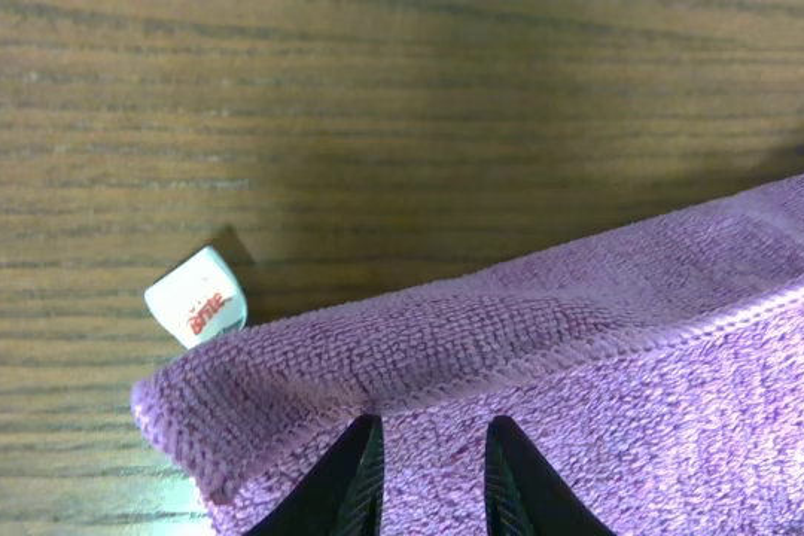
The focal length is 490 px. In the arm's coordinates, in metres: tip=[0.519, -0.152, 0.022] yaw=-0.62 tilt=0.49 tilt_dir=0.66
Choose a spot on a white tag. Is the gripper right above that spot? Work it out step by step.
White tag: pixel (194, 298)
Spot straight below the gripper: (414, 412)
Gap right in the image: about -0.052 m
Gap up in the image: about 0.026 m
Image right, in the arm's axes = (cos(yaw), sin(yaw)) = (cos(-0.62), sin(-0.62)) = (0.814, -0.581)
Image up, in the arm's axes = (-sin(yaw), cos(yaw)) = (0.581, 0.814)
Move = gap right * image right + gap up * image up = -0.052 * (0.814, -0.581) + 0.026 * (0.581, 0.814) = (-0.027, 0.051) m
New position = tip + move = (0.519, -0.152) + (-0.027, 0.051) = (0.492, -0.101) m
Distance to move = sqrt((-0.027)^2 + 0.051^2) = 0.058 m
Lined up (within 0.02 m)? 0.058 >= 0.02, so no
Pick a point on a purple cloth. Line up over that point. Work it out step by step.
Purple cloth: pixel (670, 414)
Spot straight below the gripper: (414, 412)
Gap right in the image: about 0.066 m
Gap up in the image: about -0.003 m
Image right, in the arm's axes = (cos(yaw), sin(yaw)) = (cos(-0.62), sin(-0.62)) = (0.814, -0.581)
Image up, in the arm's axes = (-sin(yaw), cos(yaw)) = (0.581, 0.814)
Move = gap right * image right + gap up * image up = 0.066 * (0.814, -0.581) + (-0.003) * (0.581, 0.814) = (0.052, -0.041) m
New position = tip + move = (0.519, -0.152) + (0.052, -0.041) = (0.571, -0.193) m
Distance to move = sqrt(0.052^2 + (-0.041)^2) = 0.066 m
Lined up already (within 0.02 m)? 0.066 >= 0.02, so no
